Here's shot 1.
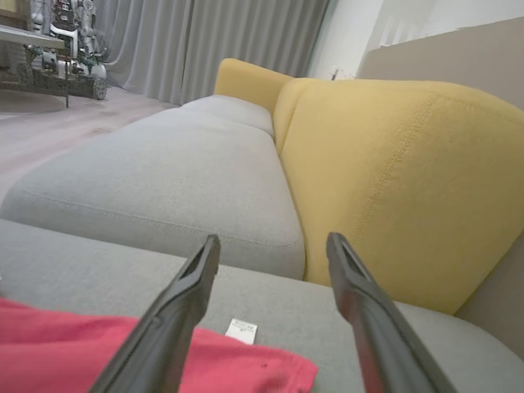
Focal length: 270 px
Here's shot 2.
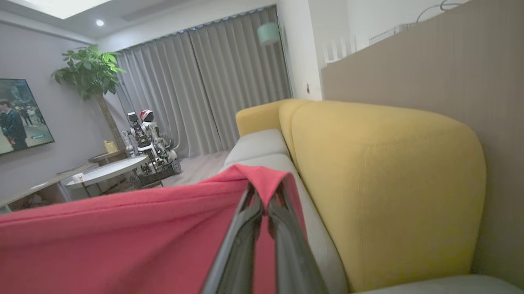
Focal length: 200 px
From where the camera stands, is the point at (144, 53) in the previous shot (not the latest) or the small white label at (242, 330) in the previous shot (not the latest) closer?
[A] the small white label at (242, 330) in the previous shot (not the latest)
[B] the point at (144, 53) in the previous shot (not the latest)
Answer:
[A] the small white label at (242, 330) in the previous shot (not the latest)
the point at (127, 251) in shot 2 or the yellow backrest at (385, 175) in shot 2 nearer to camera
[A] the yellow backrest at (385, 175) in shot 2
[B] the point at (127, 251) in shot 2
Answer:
[B] the point at (127, 251) in shot 2
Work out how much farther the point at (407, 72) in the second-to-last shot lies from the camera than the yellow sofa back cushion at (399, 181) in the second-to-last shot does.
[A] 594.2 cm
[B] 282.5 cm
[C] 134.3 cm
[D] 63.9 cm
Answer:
[D] 63.9 cm
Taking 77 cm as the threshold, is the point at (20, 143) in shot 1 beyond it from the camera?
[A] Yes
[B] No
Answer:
[A] Yes
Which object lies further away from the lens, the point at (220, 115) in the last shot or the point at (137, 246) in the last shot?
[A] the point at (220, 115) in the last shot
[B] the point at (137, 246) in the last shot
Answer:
[A] the point at (220, 115) in the last shot
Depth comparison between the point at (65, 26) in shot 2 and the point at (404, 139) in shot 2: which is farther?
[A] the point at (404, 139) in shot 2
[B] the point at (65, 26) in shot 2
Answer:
[B] the point at (65, 26) in shot 2
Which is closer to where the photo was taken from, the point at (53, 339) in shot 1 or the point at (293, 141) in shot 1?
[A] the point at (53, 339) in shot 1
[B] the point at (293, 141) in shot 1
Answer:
[A] the point at (53, 339) in shot 1
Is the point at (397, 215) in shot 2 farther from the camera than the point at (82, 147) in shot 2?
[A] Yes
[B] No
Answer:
[B] No
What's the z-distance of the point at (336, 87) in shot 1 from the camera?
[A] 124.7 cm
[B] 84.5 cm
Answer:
[B] 84.5 cm
